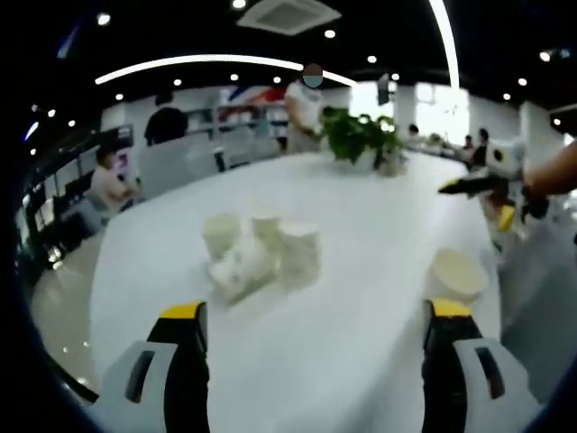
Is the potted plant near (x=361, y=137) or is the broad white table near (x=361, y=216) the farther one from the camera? potted plant
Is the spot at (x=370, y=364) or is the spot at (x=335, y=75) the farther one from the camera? spot at (x=335, y=75)
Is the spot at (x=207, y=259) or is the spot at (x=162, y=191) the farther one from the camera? spot at (x=162, y=191)
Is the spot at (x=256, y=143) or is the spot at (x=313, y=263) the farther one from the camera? spot at (x=256, y=143)
